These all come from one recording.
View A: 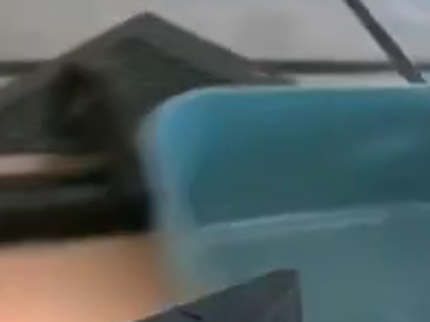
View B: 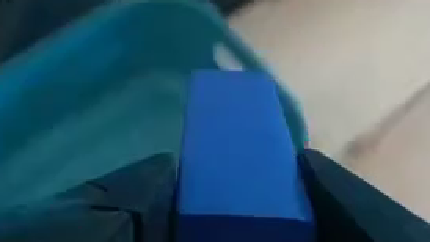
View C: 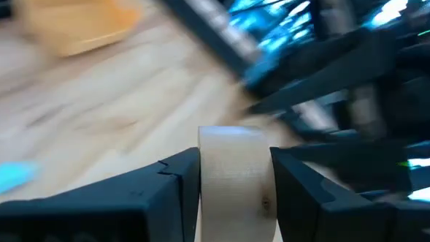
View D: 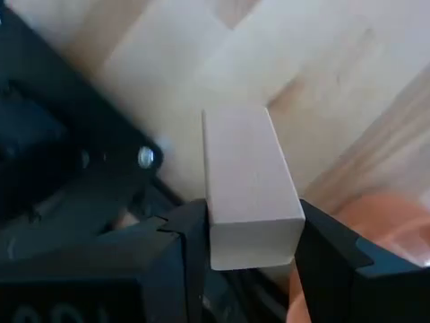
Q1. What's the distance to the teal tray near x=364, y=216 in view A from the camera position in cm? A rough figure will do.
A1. 28cm.

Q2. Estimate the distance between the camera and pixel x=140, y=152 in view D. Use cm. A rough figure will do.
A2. 17cm.

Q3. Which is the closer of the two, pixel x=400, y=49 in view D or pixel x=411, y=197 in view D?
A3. Pixel x=400, y=49 in view D.

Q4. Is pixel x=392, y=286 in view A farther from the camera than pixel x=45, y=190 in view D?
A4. Yes.

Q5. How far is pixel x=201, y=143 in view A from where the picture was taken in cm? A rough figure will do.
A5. 24cm.

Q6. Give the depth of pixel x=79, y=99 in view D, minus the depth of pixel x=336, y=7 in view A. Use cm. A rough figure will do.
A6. -224cm.

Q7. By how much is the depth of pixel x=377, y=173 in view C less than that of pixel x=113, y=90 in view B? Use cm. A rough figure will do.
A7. 13cm.

